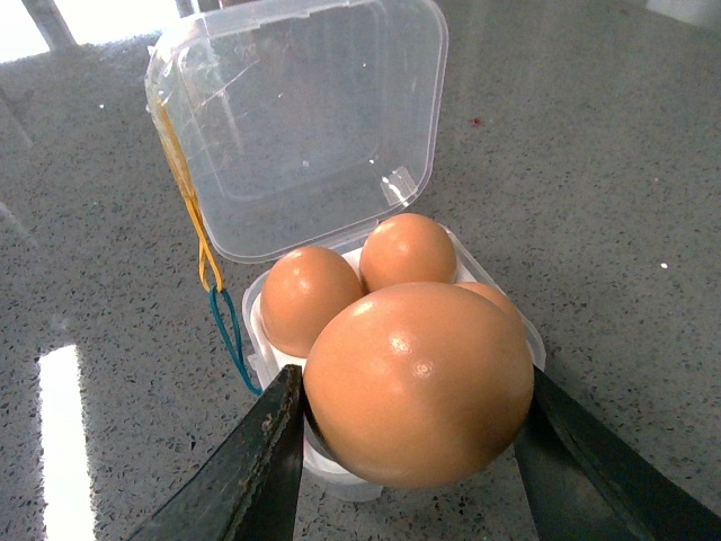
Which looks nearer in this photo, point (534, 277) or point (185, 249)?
point (534, 277)

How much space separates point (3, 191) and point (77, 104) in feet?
0.413

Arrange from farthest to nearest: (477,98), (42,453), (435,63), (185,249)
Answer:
(477,98)
(185,249)
(42,453)
(435,63)

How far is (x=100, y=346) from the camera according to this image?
0.225 meters

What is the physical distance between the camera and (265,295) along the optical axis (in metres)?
0.176

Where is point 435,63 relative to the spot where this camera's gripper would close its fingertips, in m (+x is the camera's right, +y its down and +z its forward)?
(0.019, -0.099, 0.060)

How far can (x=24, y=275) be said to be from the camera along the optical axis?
0.860 ft

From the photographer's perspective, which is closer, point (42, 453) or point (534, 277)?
point (42, 453)

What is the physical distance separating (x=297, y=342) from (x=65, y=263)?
0.184m

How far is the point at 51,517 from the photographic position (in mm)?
172

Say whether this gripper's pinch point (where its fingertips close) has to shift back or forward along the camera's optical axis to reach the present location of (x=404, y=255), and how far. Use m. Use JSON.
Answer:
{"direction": "forward", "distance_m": 0.076}

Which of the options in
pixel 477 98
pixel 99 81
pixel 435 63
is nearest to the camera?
pixel 435 63

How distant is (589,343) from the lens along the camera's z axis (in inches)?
8.24

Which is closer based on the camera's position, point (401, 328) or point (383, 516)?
point (401, 328)

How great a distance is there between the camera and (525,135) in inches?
13.02

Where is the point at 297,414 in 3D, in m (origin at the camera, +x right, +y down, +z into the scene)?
(-0.012, 0.026, 0.085)

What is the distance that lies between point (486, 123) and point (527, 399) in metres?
0.307

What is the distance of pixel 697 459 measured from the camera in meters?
0.172

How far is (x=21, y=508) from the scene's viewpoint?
17.5 cm

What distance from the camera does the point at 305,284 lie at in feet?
0.547

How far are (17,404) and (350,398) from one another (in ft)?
0.675

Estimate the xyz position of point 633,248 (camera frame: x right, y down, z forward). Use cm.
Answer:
(15.2, -1.5, 24.8)

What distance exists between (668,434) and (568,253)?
0.104 m

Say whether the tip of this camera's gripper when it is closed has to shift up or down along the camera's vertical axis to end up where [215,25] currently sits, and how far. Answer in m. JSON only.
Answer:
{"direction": "up", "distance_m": 0.096}

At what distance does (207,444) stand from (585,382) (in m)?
0.165

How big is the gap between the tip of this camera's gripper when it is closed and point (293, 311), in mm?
75

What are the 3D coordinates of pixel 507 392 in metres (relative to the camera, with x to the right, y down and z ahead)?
(0.026, 0.021, 0.079)
